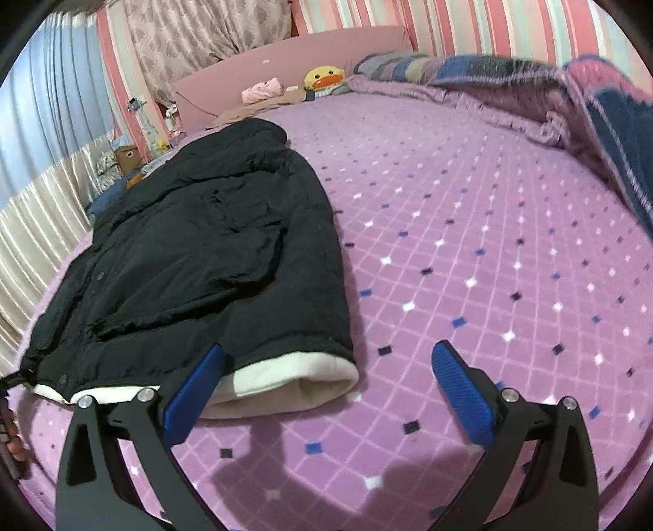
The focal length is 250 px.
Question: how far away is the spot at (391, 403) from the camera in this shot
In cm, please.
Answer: 11.4 centimeters from the camera.

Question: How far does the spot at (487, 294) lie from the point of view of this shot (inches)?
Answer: I'd say 5.8 inches.

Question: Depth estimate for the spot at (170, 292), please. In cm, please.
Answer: 14.2 centimeters.

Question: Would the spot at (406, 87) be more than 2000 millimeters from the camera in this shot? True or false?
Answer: False

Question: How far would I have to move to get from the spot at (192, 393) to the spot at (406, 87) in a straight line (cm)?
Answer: Roughly 115.1 centimeters in a straight line.

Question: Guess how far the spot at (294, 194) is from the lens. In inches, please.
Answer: The camera is 9.2 inches from the spot at (294, 194).

